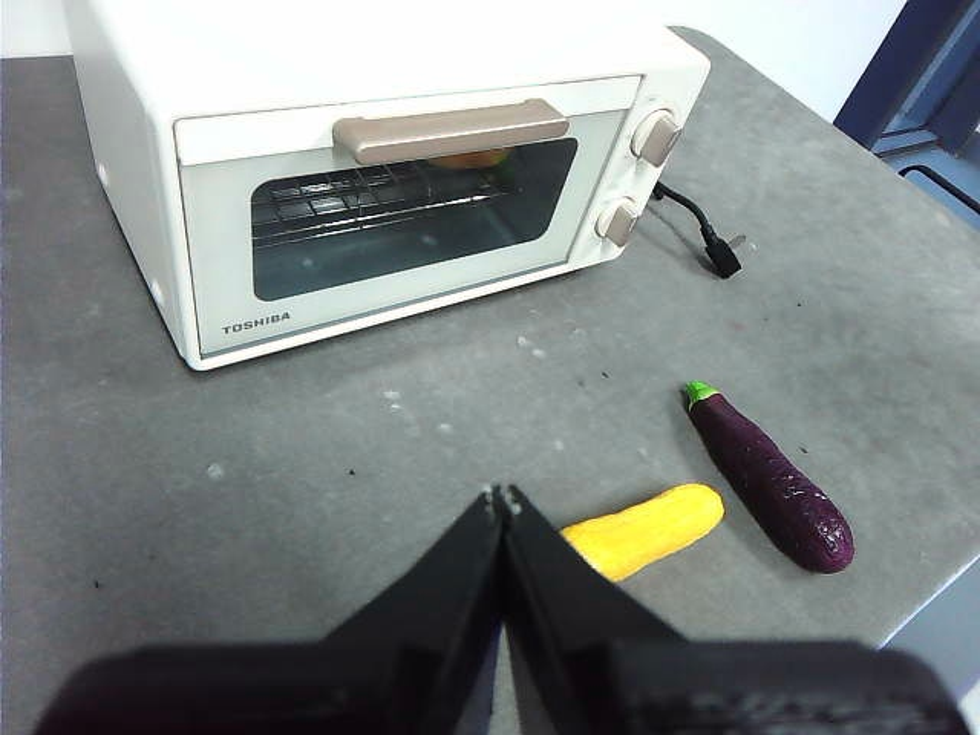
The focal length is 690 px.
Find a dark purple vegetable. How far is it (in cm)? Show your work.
Position in the image: (804, 524)
Edges: (689, 408), (846, 565)
Span in pixels = √((846 - 689)² + (565 - 408)²) = 222 px
Physical span ≈ 14.8 cm
Depth = focal length · physical span / span in pixels = 690 · 14.8 / 222 = 46.0 cm
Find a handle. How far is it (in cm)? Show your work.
Position in the image: (461, 130)
Edges: (448, 112), (452, 153)
Span in pixels = √((452 - 448)² + (153 - 112)²) = 41 px
Physical span ≈ 2.3 cm
Depth = focal length · physical span / span in pixels = 690 · 2.3 / 41 = 38.7 cm
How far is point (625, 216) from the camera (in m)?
0.55
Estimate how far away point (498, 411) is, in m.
0.50
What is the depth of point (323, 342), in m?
0.50
